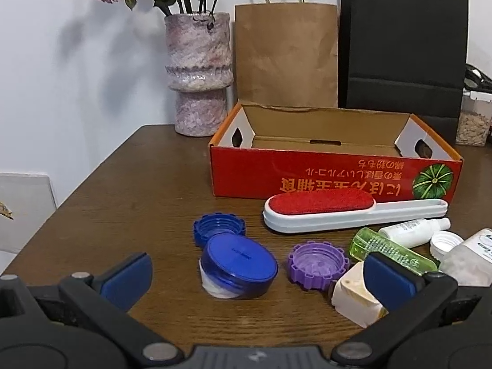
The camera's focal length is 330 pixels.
Query: Does a leftward nudge carry the black bag at [402, 51] toward the centre or away from the centre of the image?
a: toward the centre b: away from the centre
Result: a
Query: If paper is unrolled rightward across the image from beyond both, which of the purple cap at [316, 264] or the blue-lidded white jar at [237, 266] vanishes under it second?
a: the purple cap b: the blue-lidded white jar
Result: a
Query: Between the purple cap at [316, 264] and the blue-lidded white jar, which would max() with key set to pixel x return, the purple cap at [316, 264] or the blue-lidded white jar?
a: the purple cap b: the blue-lidded white jar
Result: a
